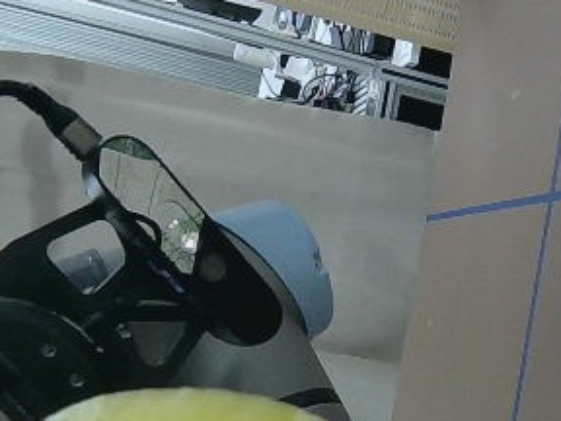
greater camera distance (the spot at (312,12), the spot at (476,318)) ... The spot at (312,12).
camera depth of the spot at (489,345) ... 105 cm.
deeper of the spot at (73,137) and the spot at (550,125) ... The spot at (550,125).
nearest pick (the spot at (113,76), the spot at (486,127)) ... The spot at (486,127).
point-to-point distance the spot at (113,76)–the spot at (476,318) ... 100 cm.
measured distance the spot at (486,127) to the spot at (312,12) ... 75 cm.
